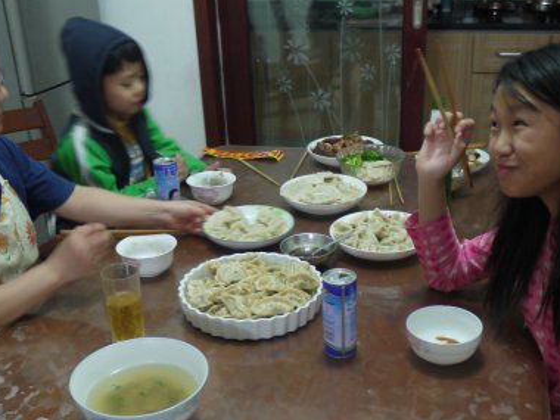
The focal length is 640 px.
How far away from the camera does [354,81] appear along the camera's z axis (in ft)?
12.1

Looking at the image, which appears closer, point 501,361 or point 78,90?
point 501,361

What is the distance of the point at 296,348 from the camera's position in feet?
3.57

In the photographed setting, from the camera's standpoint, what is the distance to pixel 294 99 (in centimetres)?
379

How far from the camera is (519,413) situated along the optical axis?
0.90 metres

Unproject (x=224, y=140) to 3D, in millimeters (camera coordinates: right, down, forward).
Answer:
(-324, -404, 3802)

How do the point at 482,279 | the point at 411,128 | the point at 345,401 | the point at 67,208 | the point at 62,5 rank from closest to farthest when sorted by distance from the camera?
1. the point at 345,401
2. the point at 482,279
3. the point at 67,208
4. the point at 62,5
5. the point at 411,128

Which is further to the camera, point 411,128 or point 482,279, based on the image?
point 411,128

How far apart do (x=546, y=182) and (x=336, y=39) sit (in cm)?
270

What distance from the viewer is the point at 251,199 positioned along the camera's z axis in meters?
1.82

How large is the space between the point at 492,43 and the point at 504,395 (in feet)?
11.3

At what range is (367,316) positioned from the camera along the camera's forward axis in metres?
1.18

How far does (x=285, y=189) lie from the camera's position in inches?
69.6

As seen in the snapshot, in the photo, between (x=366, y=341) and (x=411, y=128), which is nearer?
(x=366, y=341)

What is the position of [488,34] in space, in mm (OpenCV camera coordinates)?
(1281, -1073, 3973)

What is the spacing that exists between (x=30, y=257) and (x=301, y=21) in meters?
2.49

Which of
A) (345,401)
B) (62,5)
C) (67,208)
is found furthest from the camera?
(62,5)

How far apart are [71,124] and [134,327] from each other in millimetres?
1047

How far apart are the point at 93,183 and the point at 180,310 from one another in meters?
0.83

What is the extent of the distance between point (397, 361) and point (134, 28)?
9.64ft

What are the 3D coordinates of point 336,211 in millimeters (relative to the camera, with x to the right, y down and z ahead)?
(146, 5, 1650)

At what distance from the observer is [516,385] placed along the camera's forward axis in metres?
0.97

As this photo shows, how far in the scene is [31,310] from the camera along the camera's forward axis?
1.26m
